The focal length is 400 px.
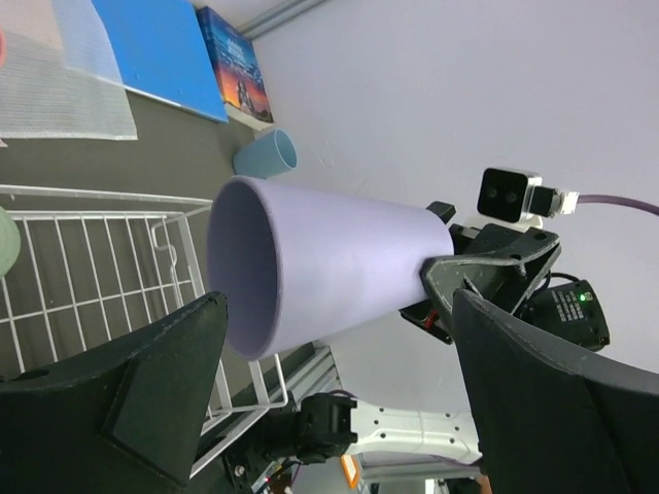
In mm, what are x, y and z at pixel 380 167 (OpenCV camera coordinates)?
(94, -165, 826)

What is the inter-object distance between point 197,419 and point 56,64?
490 mm

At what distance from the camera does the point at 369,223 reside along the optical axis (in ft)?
0.650

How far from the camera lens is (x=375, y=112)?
0.822 meters

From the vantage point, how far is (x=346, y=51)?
834 millimetres

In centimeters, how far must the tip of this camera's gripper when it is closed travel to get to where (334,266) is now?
2.7

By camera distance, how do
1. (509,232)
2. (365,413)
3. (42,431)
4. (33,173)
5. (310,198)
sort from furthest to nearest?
1. (365,413)
2. (33,173)
3. (509,232)
4. (310,198)
5. (42,431)

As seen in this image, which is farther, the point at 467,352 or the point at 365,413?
the point at 365,413

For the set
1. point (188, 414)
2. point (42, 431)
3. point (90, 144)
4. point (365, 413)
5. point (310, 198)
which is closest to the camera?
point (42, 431)

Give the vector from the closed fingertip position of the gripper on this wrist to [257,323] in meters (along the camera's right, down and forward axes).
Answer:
(-0.039, 0.018, 0.050)

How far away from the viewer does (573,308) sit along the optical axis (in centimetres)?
31.7

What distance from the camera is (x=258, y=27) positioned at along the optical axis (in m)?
0.879

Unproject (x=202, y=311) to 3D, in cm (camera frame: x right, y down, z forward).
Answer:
(-4.1, 2.0, 12.3)

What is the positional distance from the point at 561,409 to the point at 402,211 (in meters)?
0.164

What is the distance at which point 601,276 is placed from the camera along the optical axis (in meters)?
0.710

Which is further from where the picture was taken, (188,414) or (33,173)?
(33,173)

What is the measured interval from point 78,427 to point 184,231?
476mm

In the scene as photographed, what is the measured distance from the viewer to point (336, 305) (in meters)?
0.182

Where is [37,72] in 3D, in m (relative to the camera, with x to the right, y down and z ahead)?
(-0.314, -0.185, 0.420)

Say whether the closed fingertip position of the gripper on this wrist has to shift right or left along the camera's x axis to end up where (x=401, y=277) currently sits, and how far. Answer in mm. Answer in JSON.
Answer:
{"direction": "right", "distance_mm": 33}

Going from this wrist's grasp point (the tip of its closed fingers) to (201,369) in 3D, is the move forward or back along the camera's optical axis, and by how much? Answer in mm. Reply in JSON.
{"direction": "back", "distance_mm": 27}

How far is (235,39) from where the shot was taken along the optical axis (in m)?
0.835

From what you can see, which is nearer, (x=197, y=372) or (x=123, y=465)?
(x=123, y=465)

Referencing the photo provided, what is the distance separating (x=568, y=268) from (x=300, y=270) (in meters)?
0.719

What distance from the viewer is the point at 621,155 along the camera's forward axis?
0.686m

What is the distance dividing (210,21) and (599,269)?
2.822 feet

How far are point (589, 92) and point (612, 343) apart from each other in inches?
17.57
